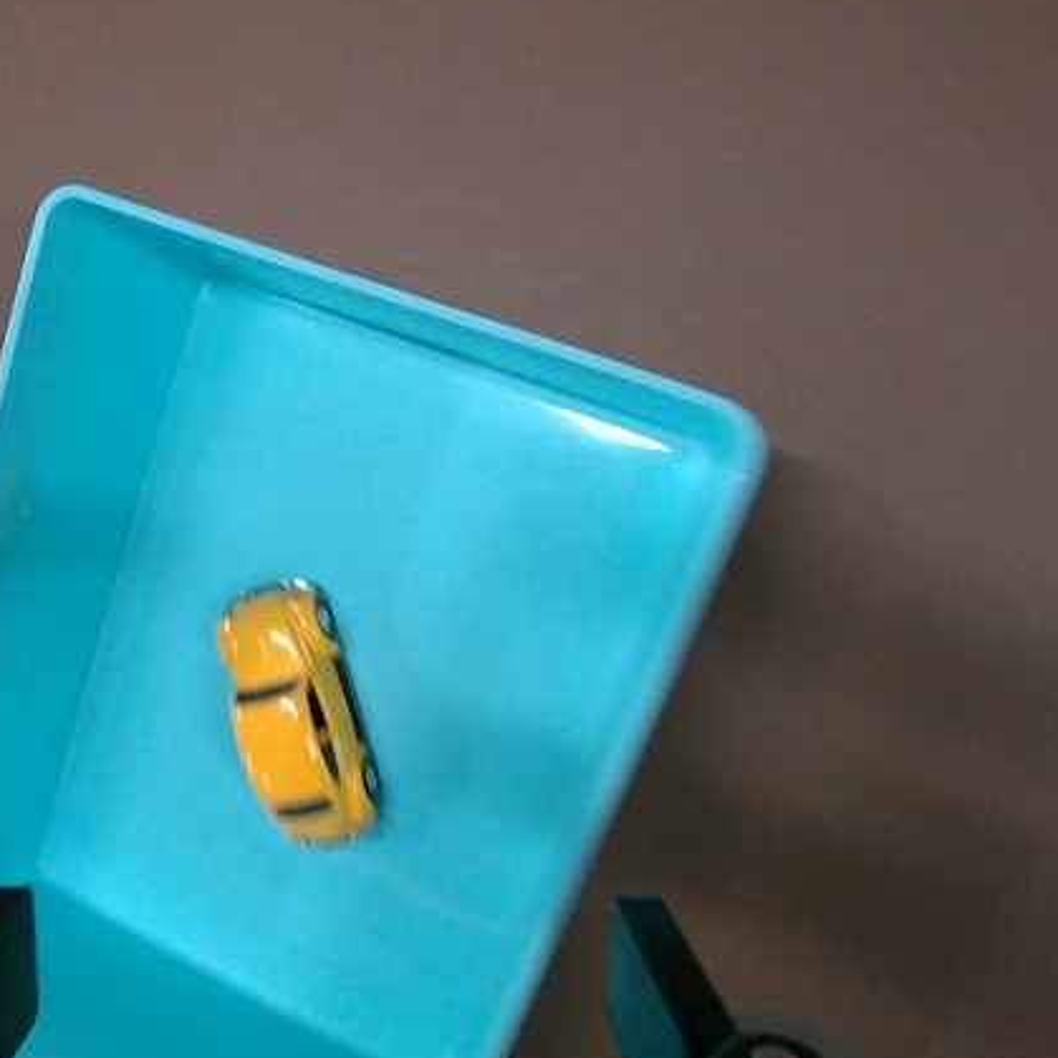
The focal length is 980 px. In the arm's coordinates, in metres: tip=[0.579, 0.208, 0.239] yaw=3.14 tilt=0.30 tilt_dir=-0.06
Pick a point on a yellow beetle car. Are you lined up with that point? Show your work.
Yellow beetle car: pixel (296, 728)
Spot straight below the gripper: (536, 692)
Error right in the picture ≈ -0.088 m
Error up in the picture ≈ -0.010 m
Picture right, in the arm's axes = (cos(yaw), sin(yaw)) = (cos(3.14), sin(3.14)) = (-1.000, 0.002)
Picture up, in the arm's axes = (-sin(yaw), cos(yaw)) = (-0.002, -1.000)
Move = error right × picture right + error up × picture up = -0.088 × (-1.000, 0.002) + (-0.010) × (-0.002, -1.000) = (0.088, 0.010) m
Target = tip + move = (0.579, 0.208) + (0.088, 0.010) = (0.667, 0.218) m
Length of the move = √(0.088² + 0.010²) = 0.089 m
Lined up (within 0.02 m)? 0.089 ≥ 0.02, so no
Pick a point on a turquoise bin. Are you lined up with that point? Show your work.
Turquoise bin: pixel (223, 412)
Spot straight below the gripper: (536, 692)
Error right in the picture ≈ -0.132 m
Error up in the picture ≈ 0.117 m
Picture right, in the arm's axes = (cos(yaw), sin(yaw)) = (cos(3.14), sin(3.14)) = (-1.000, 0.002)
Picture up, in the arm's axes = (-sin(yaw), cos(yaw)) = (-0.002, -1.000)
Move = error right × picture right + error up × picture up = -0.132 × (-1.000, 0.002) + 0.117 × (-0.002, -1.000) = (0.132, -0.117) m
Target = tip + move = (0.579, 0.208) + (0.132, -0.117) = (0.711, 0.091) m
Length of the move = √(0.132² + (-0.117)²) = 0.176 m
Lined up (within 0.02 m)? 0.176 ≥ 0.02, so no
